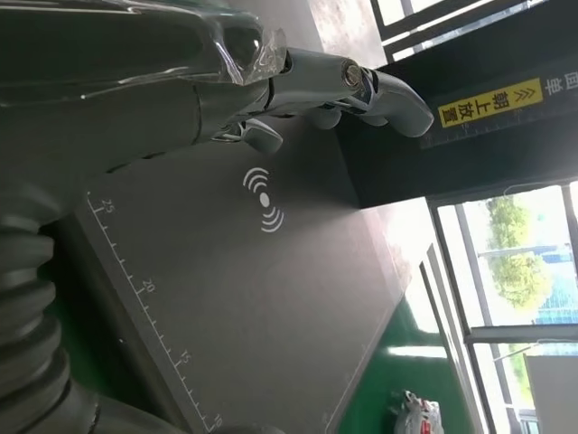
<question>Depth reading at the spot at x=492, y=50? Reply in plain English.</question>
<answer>Relative to the camera, the spot at x=492, y=50 sits at a depth of 33.5 centimeters.</answer>
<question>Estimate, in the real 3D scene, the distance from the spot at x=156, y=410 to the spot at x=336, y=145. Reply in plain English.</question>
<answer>The spot at x=156, y=410 and the spot at x=336, y=145 are 33.1 centimeters apart.</answer>
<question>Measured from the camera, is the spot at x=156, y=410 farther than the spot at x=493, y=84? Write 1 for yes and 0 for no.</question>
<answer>0</answer>
